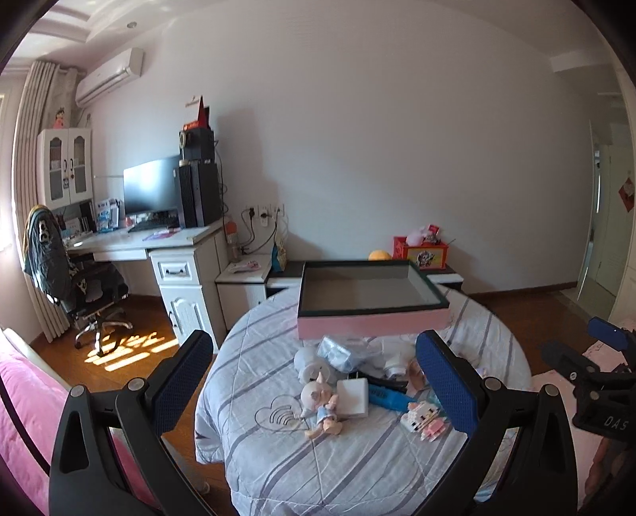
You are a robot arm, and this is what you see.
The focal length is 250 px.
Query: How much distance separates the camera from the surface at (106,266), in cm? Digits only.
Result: 122.3
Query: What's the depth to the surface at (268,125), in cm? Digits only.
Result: 135.3
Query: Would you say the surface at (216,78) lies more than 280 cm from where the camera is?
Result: no
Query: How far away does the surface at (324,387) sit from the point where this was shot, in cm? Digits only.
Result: 26.4
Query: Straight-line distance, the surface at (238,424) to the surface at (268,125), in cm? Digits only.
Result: 154.1
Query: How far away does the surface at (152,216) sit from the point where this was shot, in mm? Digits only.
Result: 1486
